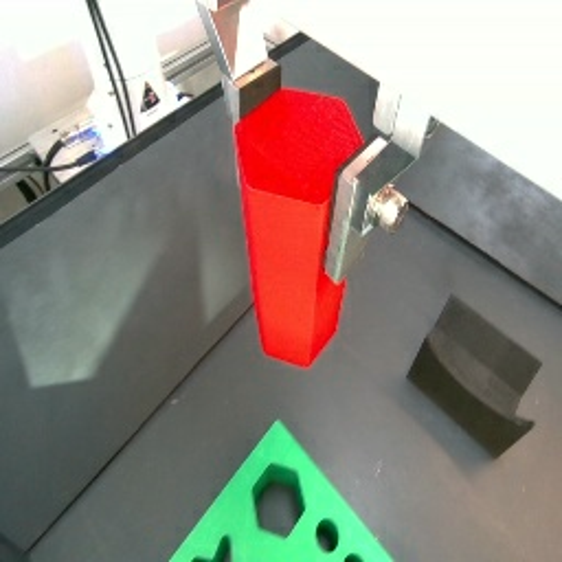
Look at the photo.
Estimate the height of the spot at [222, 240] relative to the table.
2.7 inches.
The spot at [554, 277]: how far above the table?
1.1 inches.
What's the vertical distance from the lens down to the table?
16.2 inches.
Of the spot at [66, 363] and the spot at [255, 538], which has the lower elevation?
The spot at [255, 538].
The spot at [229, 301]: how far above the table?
1.0 inches.
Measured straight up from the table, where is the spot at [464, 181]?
2.3 inches.
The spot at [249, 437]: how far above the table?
0.0 inches.
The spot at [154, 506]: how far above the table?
0.0 inches.
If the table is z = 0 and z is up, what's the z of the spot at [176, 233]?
3.9 inches.
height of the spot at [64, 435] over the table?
1.7 inches.
